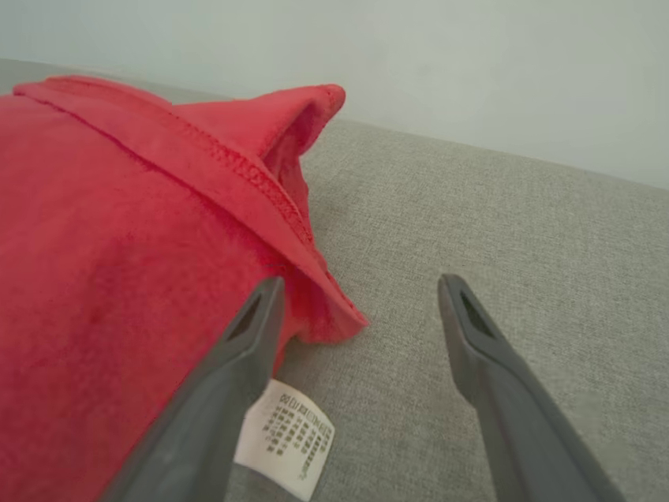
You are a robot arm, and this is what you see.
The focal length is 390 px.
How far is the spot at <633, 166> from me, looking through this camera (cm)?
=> 37.6
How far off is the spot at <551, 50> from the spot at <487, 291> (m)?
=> 0.305
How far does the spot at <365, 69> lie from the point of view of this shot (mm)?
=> 439
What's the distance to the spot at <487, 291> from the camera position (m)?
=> 0.176
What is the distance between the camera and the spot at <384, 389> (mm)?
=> 144
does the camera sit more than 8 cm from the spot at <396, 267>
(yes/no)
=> Yes
